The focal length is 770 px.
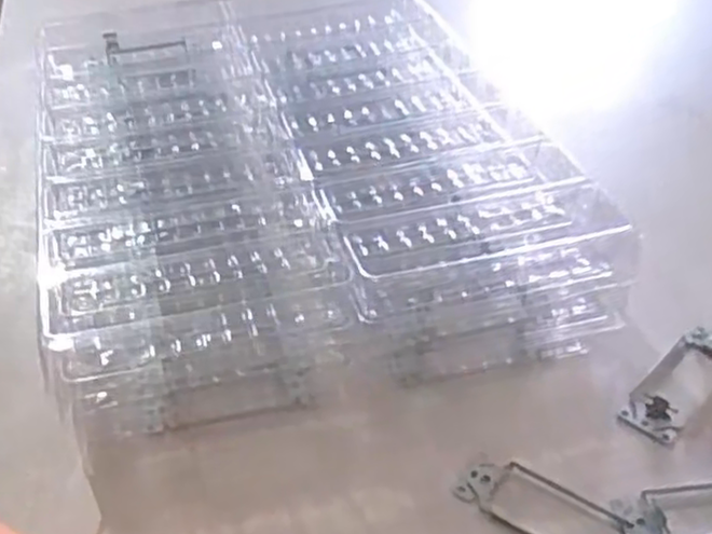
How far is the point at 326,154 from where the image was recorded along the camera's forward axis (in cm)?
55.4

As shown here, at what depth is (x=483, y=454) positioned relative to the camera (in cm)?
44.4

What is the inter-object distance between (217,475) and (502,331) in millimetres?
193

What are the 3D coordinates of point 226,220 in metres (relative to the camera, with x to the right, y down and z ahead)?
(-0.088, -0.031, 0.514)

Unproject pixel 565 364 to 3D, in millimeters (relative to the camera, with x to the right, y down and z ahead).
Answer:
(134, 63, 500)

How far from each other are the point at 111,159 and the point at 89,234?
3.75 inches

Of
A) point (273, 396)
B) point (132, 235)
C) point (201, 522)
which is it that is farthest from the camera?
point (132, 235)

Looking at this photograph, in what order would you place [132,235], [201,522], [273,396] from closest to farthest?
[201,522]
[273,396]
[132,235]

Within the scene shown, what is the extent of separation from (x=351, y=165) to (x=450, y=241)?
109 mm

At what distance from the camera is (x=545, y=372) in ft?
1.62

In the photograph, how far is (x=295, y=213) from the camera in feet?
1.66

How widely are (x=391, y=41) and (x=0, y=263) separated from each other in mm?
378

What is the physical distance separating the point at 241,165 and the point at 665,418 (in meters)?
0.33

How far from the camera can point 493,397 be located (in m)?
0.47

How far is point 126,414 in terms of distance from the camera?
44.4cm

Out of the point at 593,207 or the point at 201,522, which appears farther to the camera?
the point at 593,207

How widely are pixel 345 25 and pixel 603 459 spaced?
17.26 inches

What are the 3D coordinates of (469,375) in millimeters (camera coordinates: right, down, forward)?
(72, 70, 489)

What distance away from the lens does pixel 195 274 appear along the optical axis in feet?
1.50

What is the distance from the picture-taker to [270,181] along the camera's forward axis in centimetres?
54.6

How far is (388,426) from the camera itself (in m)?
0.46

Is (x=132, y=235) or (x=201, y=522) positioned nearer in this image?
(x=201, y=522)

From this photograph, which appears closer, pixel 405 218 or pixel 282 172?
pixel 405 218
